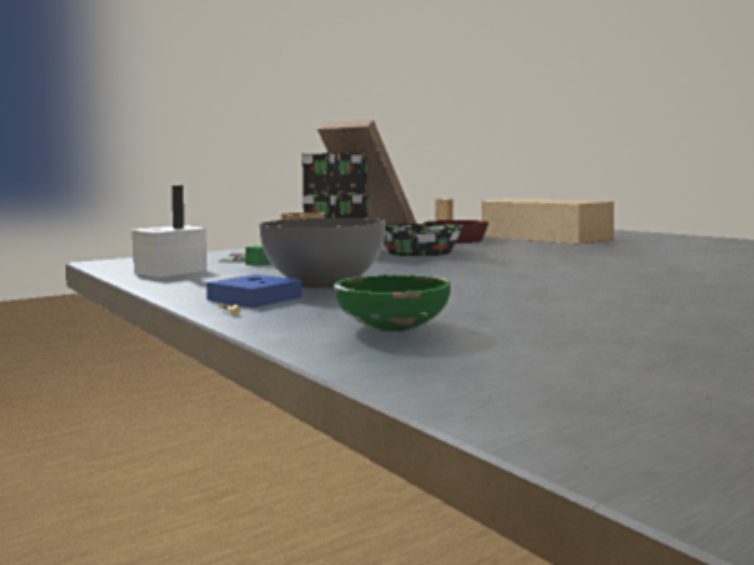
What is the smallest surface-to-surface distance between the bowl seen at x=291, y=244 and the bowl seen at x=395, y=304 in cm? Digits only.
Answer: 10.4
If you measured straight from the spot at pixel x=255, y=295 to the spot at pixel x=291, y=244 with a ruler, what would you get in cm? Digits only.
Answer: 7.2
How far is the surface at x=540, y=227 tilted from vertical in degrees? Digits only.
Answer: 0
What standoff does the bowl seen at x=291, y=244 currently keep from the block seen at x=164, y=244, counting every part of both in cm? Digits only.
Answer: 11.3
